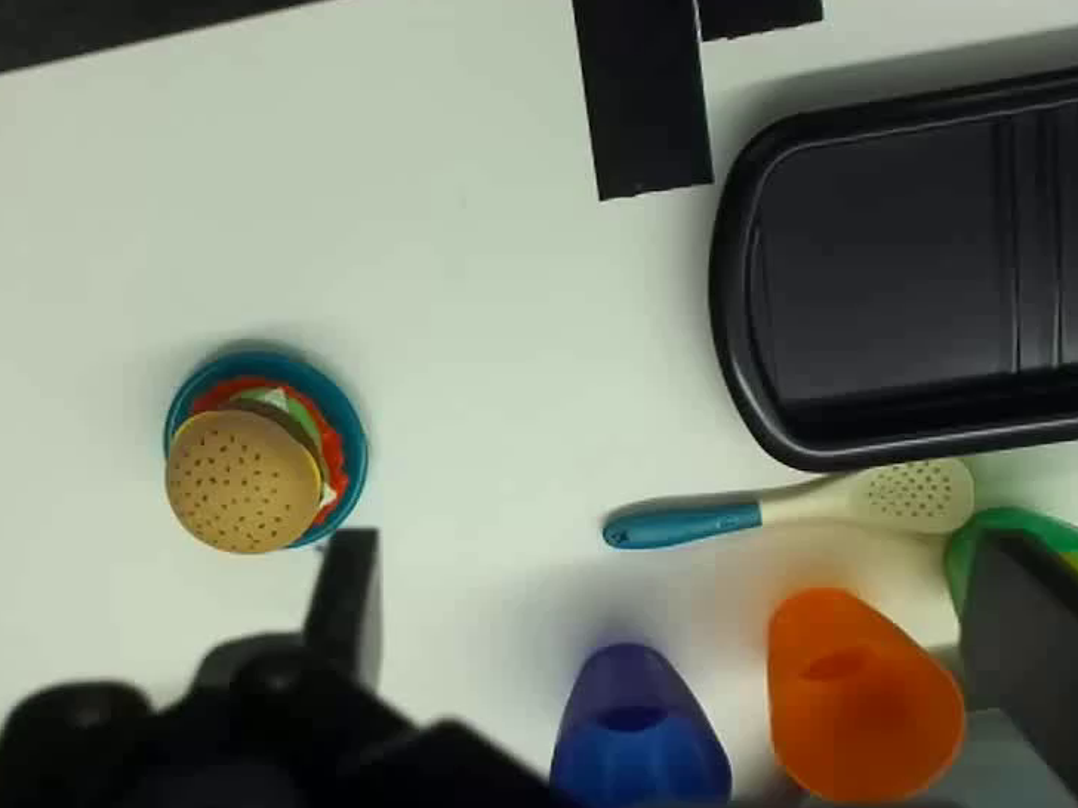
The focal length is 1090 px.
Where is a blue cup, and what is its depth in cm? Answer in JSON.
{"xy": [638, 742], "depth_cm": 45.4}
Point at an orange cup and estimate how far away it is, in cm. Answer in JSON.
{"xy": [861, 705], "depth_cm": 44.1}
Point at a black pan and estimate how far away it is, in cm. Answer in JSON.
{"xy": [883, 258], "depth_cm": 47.3}
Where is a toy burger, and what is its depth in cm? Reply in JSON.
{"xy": [245, 480], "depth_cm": 46.8}
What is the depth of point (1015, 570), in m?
0.146
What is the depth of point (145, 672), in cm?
57.5
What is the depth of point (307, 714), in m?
0.109
